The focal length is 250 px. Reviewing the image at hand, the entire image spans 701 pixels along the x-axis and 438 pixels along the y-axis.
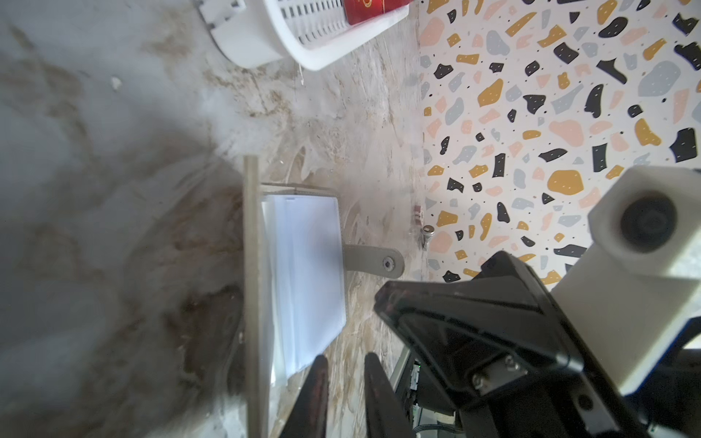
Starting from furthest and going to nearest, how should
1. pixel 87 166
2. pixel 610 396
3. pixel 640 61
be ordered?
pixel 640 61
pixel 610 396
pixel 87 166

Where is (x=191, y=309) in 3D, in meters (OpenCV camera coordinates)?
(-0.060, 0.030, 0.095)

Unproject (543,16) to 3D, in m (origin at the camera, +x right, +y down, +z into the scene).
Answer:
(0.411, -0.414, 0.513)

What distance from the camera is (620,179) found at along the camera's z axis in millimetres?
106

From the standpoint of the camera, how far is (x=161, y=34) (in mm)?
86

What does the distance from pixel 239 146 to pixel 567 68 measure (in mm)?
700

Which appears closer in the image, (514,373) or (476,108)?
(514,373)

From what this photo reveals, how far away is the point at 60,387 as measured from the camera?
0.211 feet

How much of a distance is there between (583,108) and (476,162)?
0.701ft

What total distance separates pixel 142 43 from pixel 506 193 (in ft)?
2.238

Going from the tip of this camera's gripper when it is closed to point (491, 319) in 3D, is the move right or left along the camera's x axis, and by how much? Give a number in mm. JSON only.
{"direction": "right", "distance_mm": 67}

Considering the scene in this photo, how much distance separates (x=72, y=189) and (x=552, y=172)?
0.727m

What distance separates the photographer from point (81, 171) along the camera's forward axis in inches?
2.69

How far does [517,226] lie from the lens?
1.941 ft

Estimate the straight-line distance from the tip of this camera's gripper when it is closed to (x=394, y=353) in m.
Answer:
0.277

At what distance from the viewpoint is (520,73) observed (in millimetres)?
544

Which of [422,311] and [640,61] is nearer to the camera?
[422,311]

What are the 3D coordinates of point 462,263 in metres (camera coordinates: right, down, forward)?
(0.308, 0.089, 0.654)

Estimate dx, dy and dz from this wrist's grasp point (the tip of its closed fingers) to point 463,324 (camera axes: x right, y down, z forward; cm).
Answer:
(5.4, -0.9, 1.8)

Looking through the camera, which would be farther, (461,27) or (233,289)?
(461,27)

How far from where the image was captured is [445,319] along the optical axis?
11.4 cm

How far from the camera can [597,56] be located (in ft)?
1.603

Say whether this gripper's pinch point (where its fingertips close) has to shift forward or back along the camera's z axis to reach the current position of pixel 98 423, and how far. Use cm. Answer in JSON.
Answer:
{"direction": "back", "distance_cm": 2.4}

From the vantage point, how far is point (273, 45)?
9.4 centimetres

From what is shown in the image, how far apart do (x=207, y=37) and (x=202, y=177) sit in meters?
0.055

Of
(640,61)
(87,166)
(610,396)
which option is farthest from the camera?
(640,61)

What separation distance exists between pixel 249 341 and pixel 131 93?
8.2 cm
